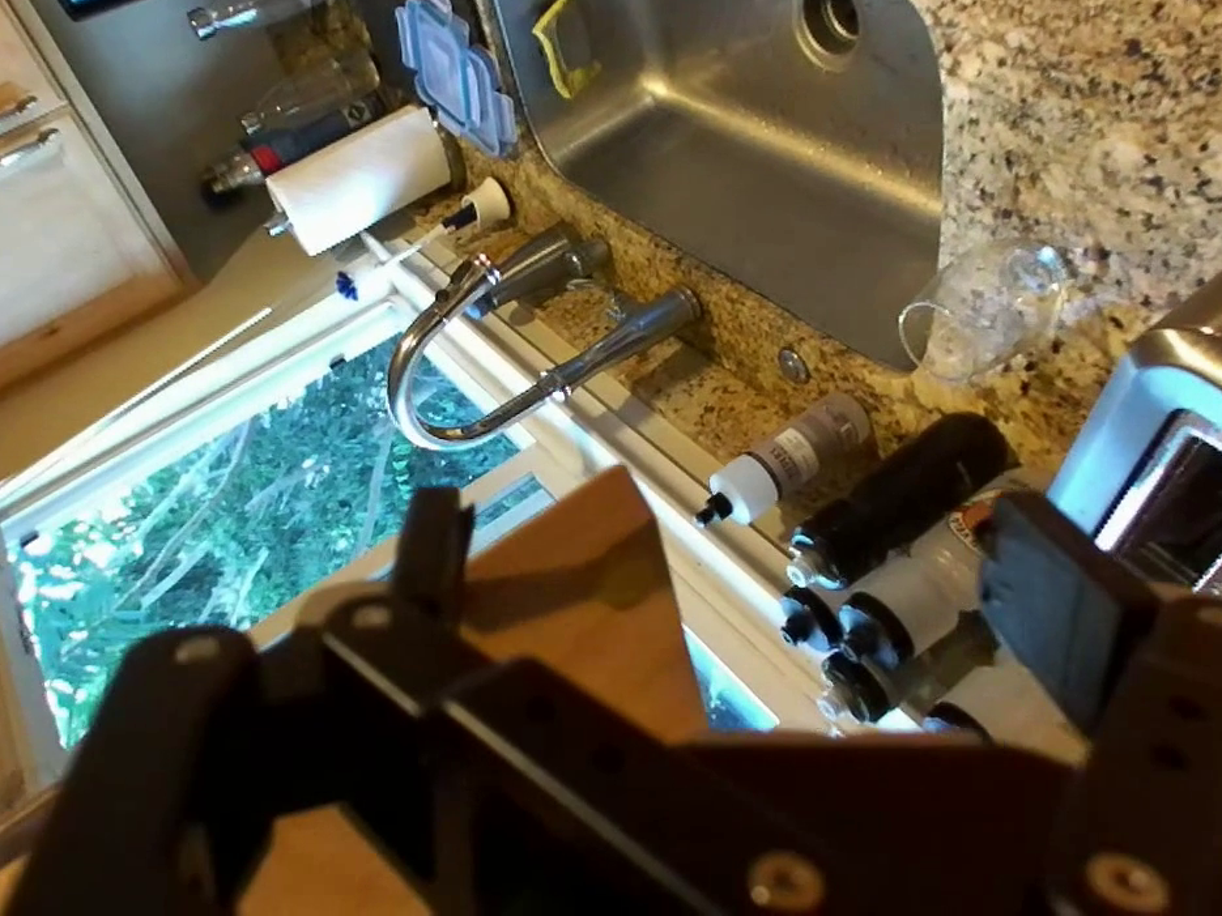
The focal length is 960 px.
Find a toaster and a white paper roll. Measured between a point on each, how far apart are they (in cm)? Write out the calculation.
Toaster: at (1220, 469), depth ≈ 46.3 cm
White paper roll: at (383, 166), depth ≈ 159.6 cm
Gap in the image plane ≈ 76.8 cm
Depth gap = 159.6 − 46.3 = 113.3 cm
Distance = √(gap in the image plane² + depth gap²) = √(76.8² + 113.3²) = 136.9 cm
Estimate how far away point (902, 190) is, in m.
1.110
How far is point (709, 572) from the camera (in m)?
1.075
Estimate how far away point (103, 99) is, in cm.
161.4
